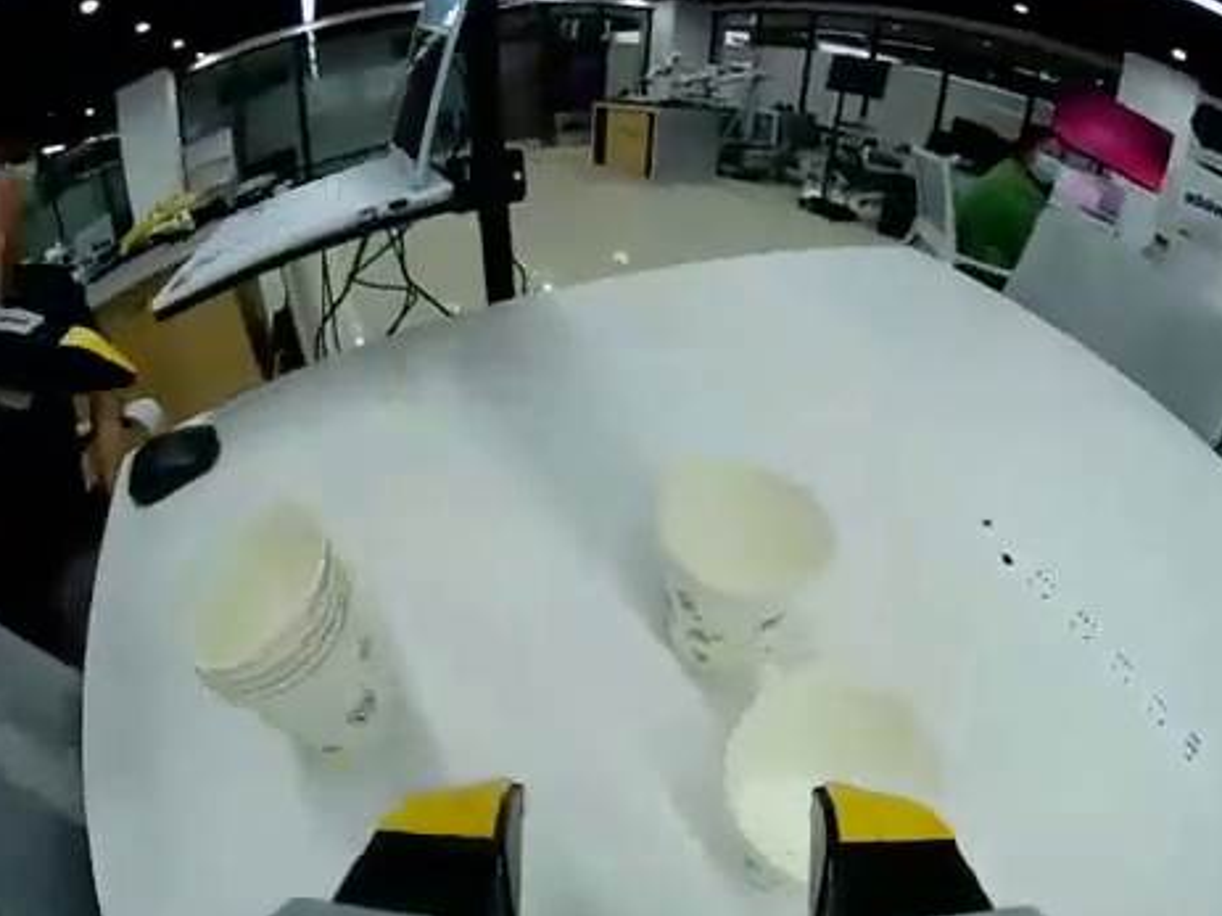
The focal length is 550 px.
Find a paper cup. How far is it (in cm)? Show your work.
Pixel: (745, 534)
Edges: (666, 567), (827, 567)
Size in the image = 827 - 666 = 161 px
Actual size ≈ 6.2 cm
Distance from the camera = focal length * actual size / size in the image = 550 * 6.2 / 161 = 21.2 cm
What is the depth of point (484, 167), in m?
0.466
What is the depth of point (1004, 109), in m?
2.995
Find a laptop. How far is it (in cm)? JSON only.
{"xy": [391, 186], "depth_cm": 38.7}
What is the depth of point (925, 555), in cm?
33.1
